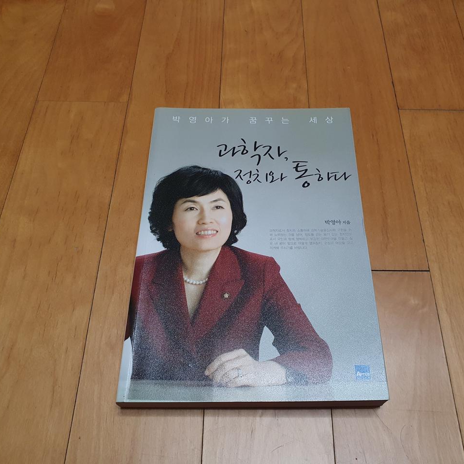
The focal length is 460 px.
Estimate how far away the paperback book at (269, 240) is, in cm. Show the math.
Edges: (251, 109), (251, 406)
Real size ≈ 20.5 cm
Size in pixels = 406 − 109 = 297 px
Depth = focal length × real size / size in pixels = 460 × 20.5 / 297 = 31.8 cm
